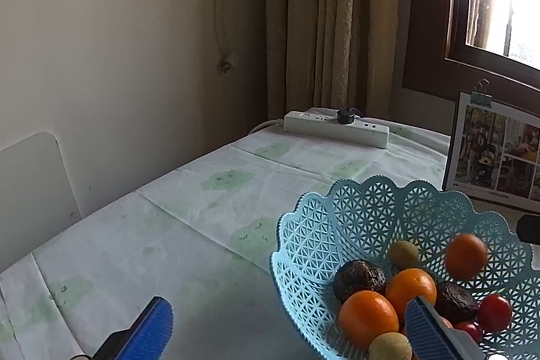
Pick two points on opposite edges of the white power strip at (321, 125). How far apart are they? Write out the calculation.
Actual size ~ 18.7 cm
Endpoints: (283, 119), (388, 137)
Size in the image = sqrt((388 - 283)**2 + (137 - 119)**2) = 107 px
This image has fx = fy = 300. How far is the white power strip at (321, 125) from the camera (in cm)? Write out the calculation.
Depth = focal length * actual size / size in the image = 300 * 18.7 / 107 = 52.4 cm
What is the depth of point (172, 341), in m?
0.187
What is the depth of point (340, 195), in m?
0.262
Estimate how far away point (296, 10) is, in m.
0.675
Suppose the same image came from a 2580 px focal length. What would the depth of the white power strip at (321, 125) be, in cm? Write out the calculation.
Depth = focal length * actual size / size in the image = 2580 * 18.7 / 107 = 450.9 cm
